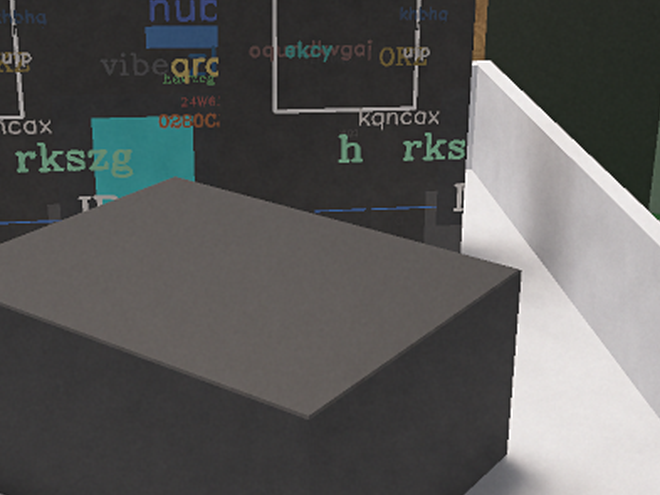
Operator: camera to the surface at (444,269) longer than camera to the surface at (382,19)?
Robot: no
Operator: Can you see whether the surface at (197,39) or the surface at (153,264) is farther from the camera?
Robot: the surface at (197,39)
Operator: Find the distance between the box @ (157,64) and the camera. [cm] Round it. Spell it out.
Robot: fifty-nine centimetres
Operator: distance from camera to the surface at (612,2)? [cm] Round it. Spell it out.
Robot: two hundred fifteen centimetres
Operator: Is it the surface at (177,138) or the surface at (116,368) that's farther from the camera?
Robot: the surface at (177,138)
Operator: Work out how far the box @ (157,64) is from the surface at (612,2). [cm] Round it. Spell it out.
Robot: one hundred seventy centimetres
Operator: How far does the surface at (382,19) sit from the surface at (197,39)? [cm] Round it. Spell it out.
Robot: nine centimetres
